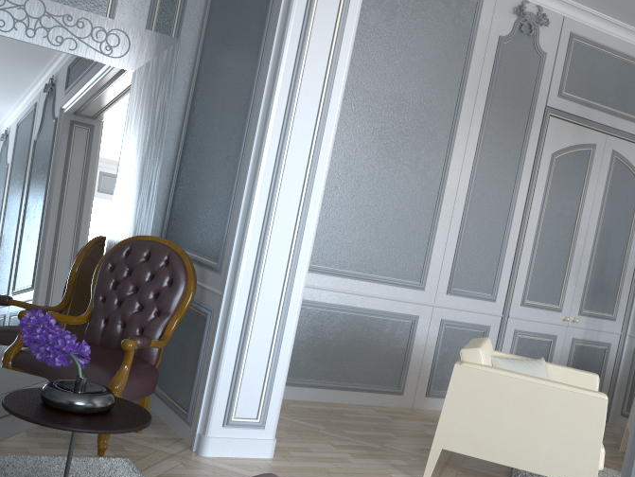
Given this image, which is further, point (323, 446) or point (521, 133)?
point (521, 133)

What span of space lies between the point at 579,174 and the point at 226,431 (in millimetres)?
3320

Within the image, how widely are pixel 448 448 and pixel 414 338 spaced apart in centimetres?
153

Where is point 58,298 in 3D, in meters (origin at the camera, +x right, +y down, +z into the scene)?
(-1.20, 0.28, 3.92)

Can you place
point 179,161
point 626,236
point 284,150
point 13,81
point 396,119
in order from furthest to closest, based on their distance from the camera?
point 626,236 > point 396,119 > point 179,161 > point 13,81 > point 284,150

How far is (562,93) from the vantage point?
18.1 feet

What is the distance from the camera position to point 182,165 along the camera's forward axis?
4.20m

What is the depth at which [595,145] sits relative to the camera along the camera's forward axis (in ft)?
18.8

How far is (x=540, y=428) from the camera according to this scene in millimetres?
3584

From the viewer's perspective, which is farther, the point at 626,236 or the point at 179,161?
the point at 626,236

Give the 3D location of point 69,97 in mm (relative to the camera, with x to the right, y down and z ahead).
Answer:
(-1158, -661, 3945)

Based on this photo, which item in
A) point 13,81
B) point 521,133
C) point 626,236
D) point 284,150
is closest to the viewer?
point 284,150

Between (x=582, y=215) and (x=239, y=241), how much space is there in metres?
3.14

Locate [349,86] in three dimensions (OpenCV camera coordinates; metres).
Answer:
(0.18, -0.86, 4.76)

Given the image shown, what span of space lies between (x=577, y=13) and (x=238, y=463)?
3751 millimetres

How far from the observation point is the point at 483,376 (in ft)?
12.0

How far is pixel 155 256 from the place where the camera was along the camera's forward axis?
12.1ft

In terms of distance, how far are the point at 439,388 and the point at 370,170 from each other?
150 centimetres

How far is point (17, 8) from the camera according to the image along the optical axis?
381 cm

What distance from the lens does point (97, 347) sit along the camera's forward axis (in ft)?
11.7

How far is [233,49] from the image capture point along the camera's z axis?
3.86m

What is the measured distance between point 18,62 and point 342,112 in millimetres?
1760

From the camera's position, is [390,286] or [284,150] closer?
[284,150]
